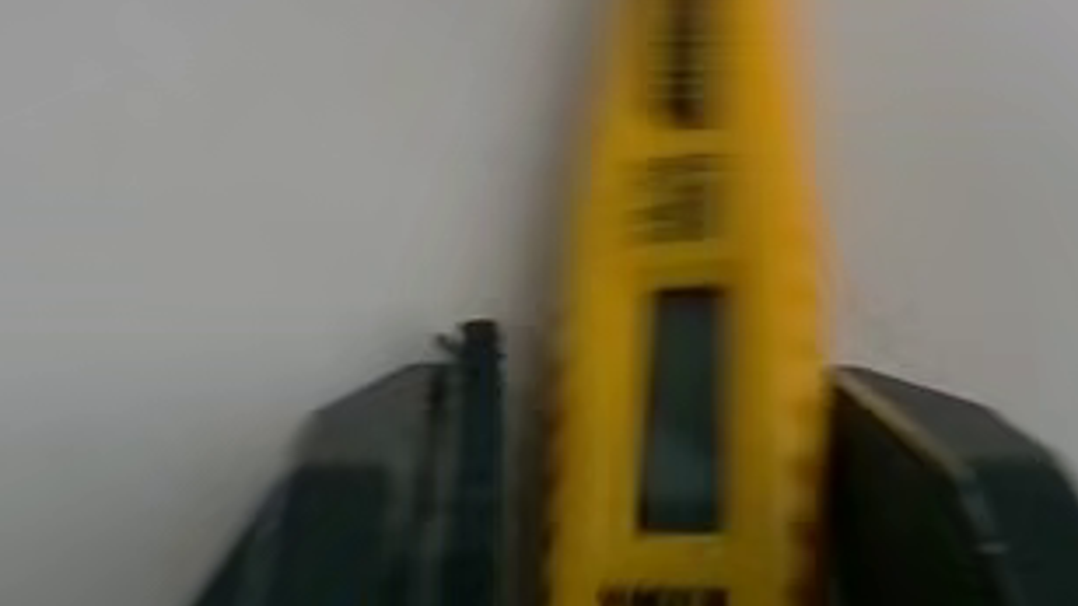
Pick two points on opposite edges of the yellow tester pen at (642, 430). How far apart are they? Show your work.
Actual size ~ 1.9 cm
Edge pixels: (543, 429), (827, 434)
Size in the image = sqrt((827 - 543)**2 + (434 - 429)**2) = 284 px
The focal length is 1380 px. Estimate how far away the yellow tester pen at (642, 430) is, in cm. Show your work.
Distance = focal length * actual size / size in the image = 1380 * 1.9 / 284 = 9.2 cm
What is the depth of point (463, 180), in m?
0.10
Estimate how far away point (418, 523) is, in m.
0.07
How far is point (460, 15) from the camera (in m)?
0.10
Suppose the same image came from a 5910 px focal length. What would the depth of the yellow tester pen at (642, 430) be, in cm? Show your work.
Distance = focal length * actual size / size in the image = 5910 * 1.9 / 284 = 39.5 cm
